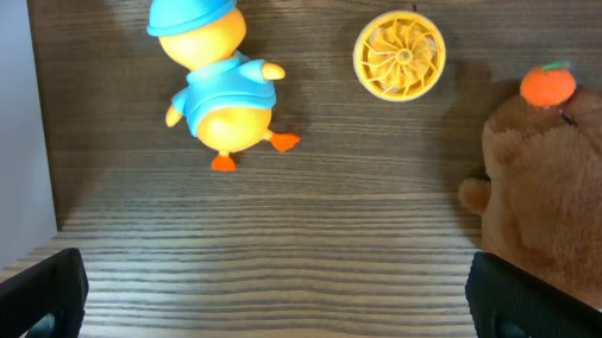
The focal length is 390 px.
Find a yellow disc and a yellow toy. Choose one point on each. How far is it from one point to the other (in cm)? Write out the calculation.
Yellow disc: at (400, 52), depth ≈ 21.9 cm
Yellow toy: at (226, 100), depth ≈ 21.2 cm
Gap across the image ≈ 10.1 cm
Depth gap = 21.9 − 21.2 = 0.7 cm
Total distance = √(gap across the image² + depth gap²) = √(10.1² + 0.7²) = 10.1 cm
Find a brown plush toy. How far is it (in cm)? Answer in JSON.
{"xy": [566, 205], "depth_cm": 17.6}
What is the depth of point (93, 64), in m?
0.267
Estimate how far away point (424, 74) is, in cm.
22.2
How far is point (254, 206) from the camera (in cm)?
27.0
